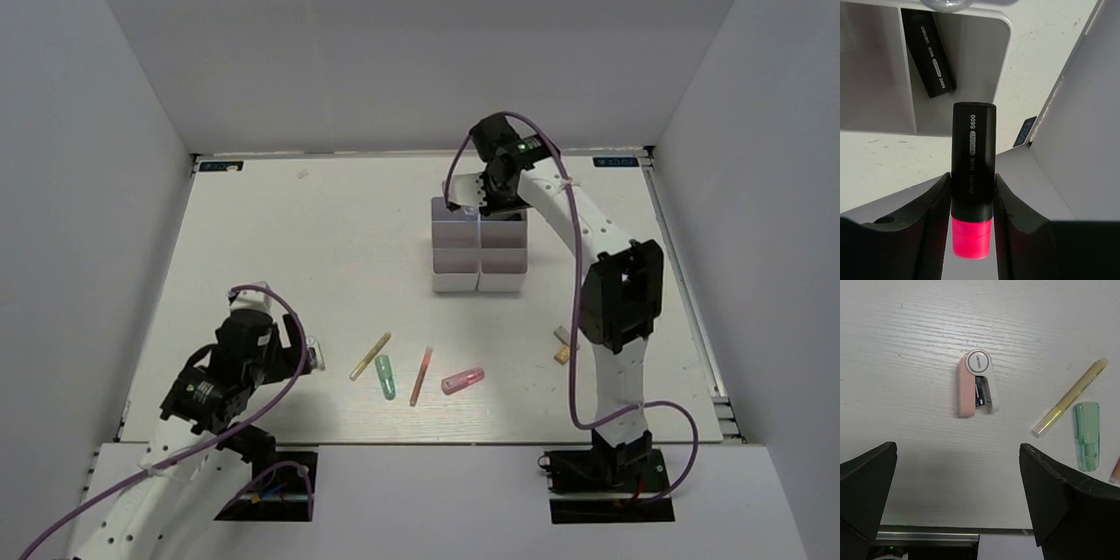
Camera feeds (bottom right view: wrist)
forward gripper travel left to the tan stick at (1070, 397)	4.2 inches
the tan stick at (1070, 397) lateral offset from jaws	Right 4.9 inches
